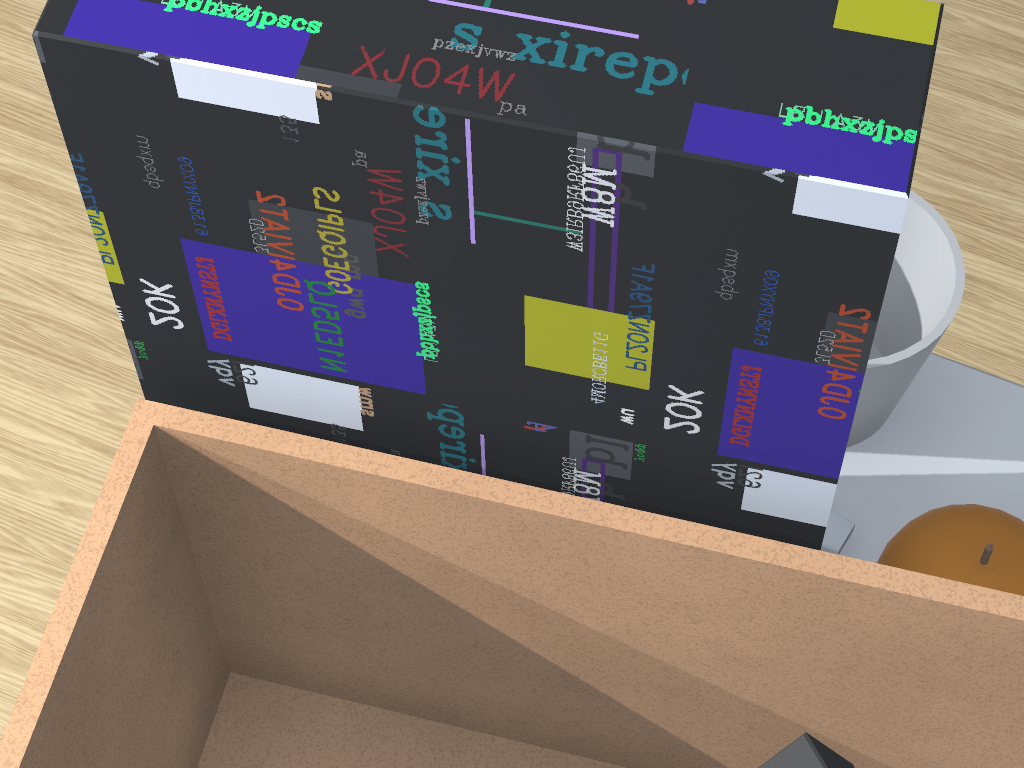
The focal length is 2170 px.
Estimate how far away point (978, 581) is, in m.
0.676
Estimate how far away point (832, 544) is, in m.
0.740
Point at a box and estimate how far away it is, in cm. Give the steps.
Pixel: (510, 227)
Endpoints: (60, 125), (888, 278)
Apparent size = sqrt((888 - 60)^2 + (278 - 125)^2) = 842 px
Real size: about 19.1 cm
Depth = focal length * real size / apparent size = 2170 * 19.1 / 842 = 49.2 cm
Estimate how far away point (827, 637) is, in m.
0.583
